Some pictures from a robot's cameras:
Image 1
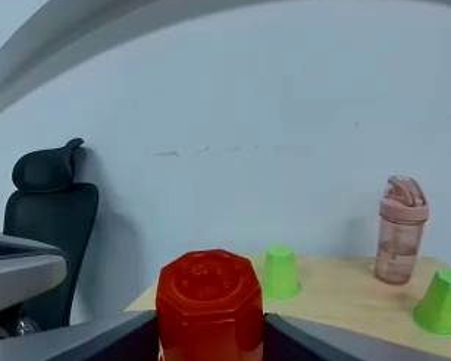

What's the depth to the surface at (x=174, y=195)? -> about 587 mm
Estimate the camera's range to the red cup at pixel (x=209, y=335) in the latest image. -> about 81 mm
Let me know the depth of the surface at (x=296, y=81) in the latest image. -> about 463 mm
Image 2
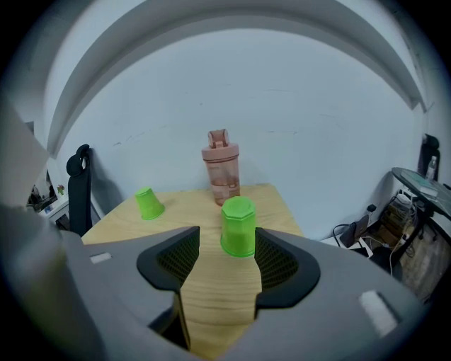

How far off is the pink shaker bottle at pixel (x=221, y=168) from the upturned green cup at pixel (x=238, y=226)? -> about 126 mm
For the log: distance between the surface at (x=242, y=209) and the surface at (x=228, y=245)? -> about 66 mm
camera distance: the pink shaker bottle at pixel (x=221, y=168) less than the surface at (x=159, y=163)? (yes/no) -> yes
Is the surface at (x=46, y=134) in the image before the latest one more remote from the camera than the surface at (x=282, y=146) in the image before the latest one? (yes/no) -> yes
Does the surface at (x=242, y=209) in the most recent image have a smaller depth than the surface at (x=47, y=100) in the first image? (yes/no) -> yes
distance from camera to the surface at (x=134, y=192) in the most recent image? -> about 460 mm
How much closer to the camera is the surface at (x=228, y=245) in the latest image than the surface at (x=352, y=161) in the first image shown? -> 299 mm
